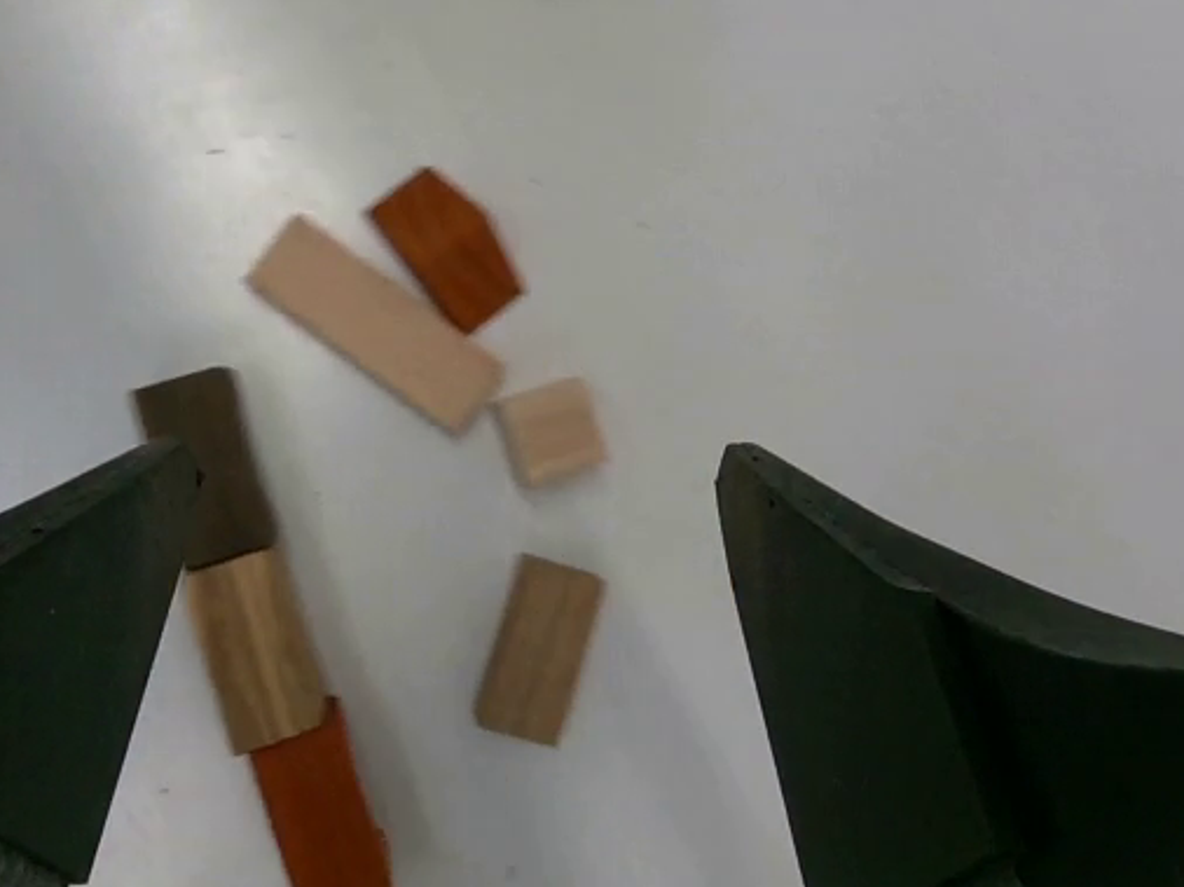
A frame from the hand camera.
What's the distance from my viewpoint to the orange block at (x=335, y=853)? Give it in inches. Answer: Approximately 11.4 in.
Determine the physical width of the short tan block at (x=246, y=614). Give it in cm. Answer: The short tan block at (x=246, y=614): about 3.1 cm.
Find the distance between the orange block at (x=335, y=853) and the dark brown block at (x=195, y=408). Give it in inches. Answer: Approximately 5.8 in.
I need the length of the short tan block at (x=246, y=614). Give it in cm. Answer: 5.8 cm, roughly.
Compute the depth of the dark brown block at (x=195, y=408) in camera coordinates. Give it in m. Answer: I'd estimate 0.290 m.
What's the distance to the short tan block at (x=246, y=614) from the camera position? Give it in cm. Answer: Maybe 28.9 cm.
